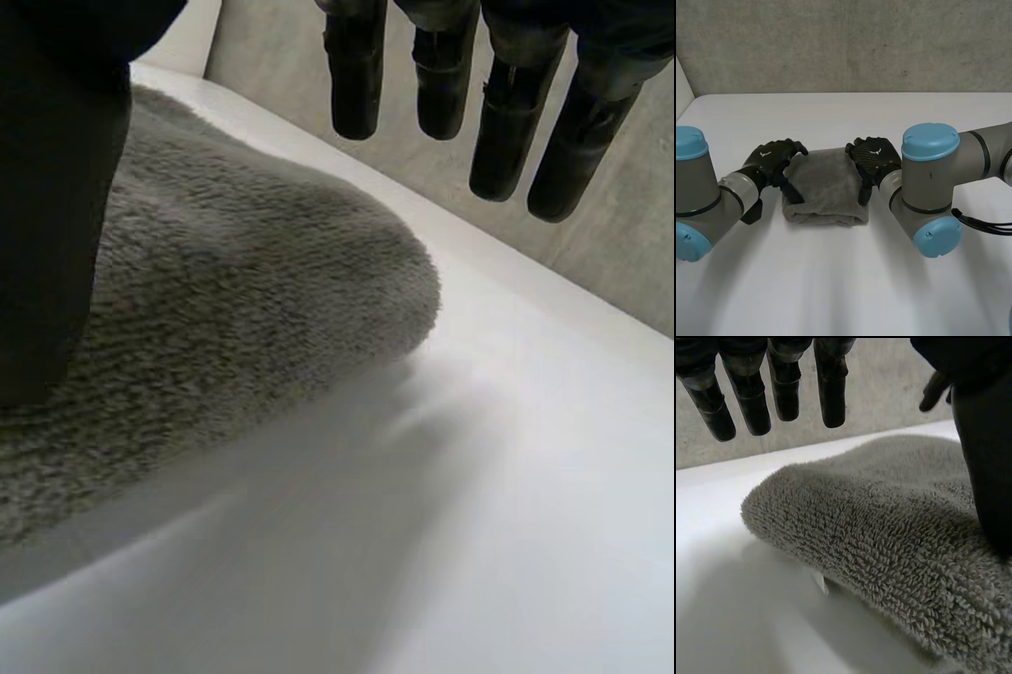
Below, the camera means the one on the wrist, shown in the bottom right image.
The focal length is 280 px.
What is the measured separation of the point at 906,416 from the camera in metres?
0.792

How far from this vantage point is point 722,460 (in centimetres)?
57.3

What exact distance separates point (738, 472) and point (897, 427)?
47.6 centimetres

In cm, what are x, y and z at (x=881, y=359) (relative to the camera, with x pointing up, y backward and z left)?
(37.1, -69.5, -9.4)

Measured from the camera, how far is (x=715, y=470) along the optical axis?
0.516 metres

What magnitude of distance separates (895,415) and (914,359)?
155 mm

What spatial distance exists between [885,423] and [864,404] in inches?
3.39

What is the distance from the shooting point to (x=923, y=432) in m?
0.722

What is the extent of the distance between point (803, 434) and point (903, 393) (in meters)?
0.319

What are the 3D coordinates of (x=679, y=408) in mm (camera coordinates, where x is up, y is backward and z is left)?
(182, -507, 309)

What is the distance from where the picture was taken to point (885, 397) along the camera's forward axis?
736 mm

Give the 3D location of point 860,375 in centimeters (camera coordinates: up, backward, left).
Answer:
(32.3, -67.9, -4.0)

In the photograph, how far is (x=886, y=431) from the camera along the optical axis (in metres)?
0.770

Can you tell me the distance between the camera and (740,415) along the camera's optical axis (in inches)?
22.12

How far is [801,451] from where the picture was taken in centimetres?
61.3

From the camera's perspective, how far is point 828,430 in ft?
2.226
